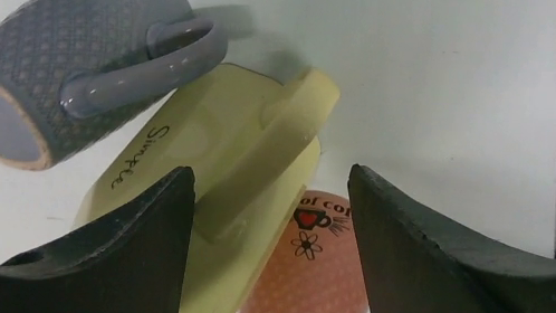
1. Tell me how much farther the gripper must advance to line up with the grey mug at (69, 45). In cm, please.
3.5
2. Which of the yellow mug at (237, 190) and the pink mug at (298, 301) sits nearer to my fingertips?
yellow mug
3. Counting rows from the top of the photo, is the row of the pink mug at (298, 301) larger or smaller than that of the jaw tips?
larger
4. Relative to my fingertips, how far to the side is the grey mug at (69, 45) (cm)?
left: 7.0
